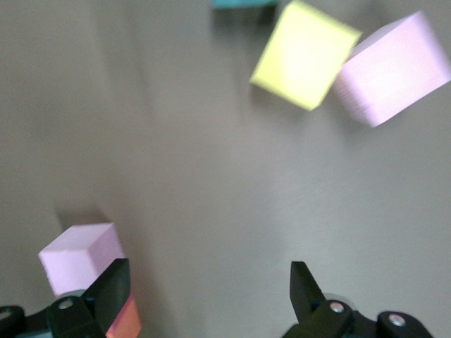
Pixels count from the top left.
Query: Which of the pink block @ (397,66) or the lilac block @ (77,257) leaves more empty space between itself and the bottom of the image?
(A) the pink block
(B) the lilac block
Result: (A)
Query: Which side of the lilac block @ (77,257) is the inner side, facing the pink block @ (397,66), in the image, right or left?
(A) right
(B) left
Result: (A)
Query: Starting at the lilac block @ (77,257) in the picture, which horizontal direction leads away from the pink block @ (397,66), left or right?
(A) left
(B) right
Result: (A)
Query: Scanning the photo bottom row first and moving up, which gets encountered earlier, the lilac block @ (77,257) or the pink block @ (397,66)?
(A) the lilac block
(B) the pink block
Result: (A)
